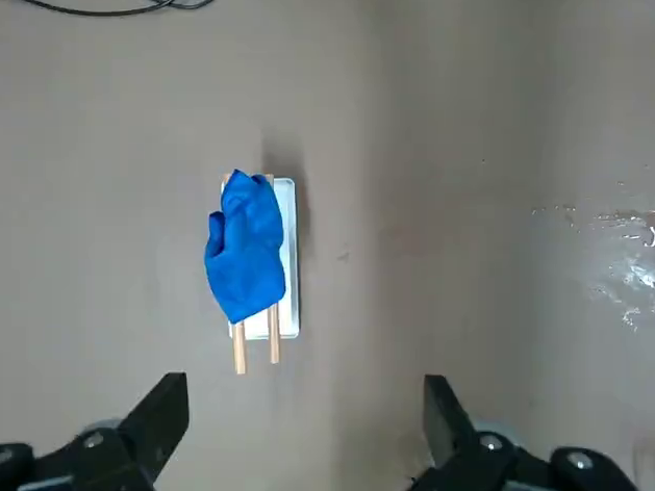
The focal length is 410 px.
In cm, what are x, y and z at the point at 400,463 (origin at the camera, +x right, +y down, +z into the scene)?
(11.8, 35.4, 64.5)

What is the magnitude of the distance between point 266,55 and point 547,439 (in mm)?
742

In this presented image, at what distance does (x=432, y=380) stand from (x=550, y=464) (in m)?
0.043

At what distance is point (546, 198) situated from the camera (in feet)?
1.997

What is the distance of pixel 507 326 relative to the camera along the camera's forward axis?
62.7 cm

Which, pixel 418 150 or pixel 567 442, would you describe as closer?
pixel 418 150

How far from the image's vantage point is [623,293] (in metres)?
0.625

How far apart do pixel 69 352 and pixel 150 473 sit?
2.039 feet

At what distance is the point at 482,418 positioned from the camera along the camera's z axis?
0.640 m

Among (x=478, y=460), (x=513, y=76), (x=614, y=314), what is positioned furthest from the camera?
(x=614, y=314)

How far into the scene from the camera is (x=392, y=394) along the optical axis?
63.4 centimetres

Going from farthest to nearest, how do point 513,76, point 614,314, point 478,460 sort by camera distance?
point 614,314, point 513,76, point 478,460

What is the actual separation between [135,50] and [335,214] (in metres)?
0.370

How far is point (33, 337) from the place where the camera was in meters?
0.615

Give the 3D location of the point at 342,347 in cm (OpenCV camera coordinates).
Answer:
(2.3, 15.9, 62.6)

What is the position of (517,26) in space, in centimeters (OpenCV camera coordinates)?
(27.5, -31.8, 58.3)

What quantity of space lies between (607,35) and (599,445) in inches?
25.14

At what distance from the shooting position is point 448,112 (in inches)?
23.37

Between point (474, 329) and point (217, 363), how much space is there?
40.4 cm

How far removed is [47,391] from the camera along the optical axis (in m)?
0.624

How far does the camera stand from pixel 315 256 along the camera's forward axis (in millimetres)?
611

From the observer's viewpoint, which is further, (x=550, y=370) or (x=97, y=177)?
(x=550, y=370)
